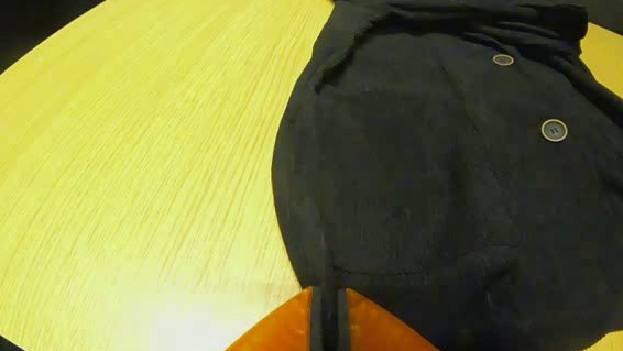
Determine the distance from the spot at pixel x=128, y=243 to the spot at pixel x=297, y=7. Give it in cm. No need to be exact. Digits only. 32
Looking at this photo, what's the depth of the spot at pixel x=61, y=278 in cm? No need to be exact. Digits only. 13
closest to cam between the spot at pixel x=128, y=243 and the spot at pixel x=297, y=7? spot at pixel x=128, y=243
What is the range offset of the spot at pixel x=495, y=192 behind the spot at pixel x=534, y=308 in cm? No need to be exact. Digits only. 4
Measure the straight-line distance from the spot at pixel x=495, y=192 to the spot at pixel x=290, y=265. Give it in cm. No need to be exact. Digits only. 12
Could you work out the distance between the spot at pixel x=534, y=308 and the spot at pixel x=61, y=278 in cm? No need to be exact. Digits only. 23
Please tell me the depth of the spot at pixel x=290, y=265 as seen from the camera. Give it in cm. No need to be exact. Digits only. 16
